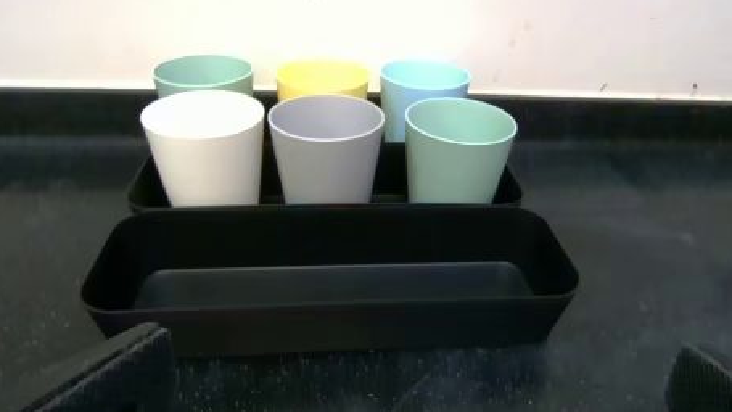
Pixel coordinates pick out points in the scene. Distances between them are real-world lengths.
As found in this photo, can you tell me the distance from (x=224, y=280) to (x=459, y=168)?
6.84 inches

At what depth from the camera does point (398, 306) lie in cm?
27.8

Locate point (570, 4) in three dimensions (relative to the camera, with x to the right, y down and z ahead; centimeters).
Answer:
(19.1, -18.9, 47.6)

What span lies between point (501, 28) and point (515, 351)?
31.6cm

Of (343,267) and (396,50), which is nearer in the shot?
(343,267)

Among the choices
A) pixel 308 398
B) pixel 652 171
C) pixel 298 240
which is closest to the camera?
pixel 308 398

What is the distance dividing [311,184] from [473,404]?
0.560 feet

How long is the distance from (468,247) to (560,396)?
119 mm

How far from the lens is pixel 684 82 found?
526mm

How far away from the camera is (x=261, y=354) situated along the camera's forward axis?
0.29 metres

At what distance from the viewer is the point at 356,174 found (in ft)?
1.15

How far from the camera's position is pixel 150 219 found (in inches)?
12.88

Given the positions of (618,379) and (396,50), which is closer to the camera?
(618,379)

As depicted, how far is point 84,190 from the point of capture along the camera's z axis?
0.45 meters

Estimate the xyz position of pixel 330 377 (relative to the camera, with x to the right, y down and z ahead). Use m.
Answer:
(-0.019, 0.092, 0.283)

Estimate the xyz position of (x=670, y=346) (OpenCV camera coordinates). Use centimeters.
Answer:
(18.2, 8.4, 30.1)

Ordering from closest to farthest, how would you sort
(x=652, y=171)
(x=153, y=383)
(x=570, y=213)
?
(x=153, y=383)
(x=570, y=213)
(x=652, y=171)

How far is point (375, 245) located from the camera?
355 millimetres

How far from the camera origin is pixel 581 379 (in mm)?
282

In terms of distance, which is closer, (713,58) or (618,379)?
(618,379)

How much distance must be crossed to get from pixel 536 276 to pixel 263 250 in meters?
0.18

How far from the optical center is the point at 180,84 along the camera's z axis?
18.27 inches

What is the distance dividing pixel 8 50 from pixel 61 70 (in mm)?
45
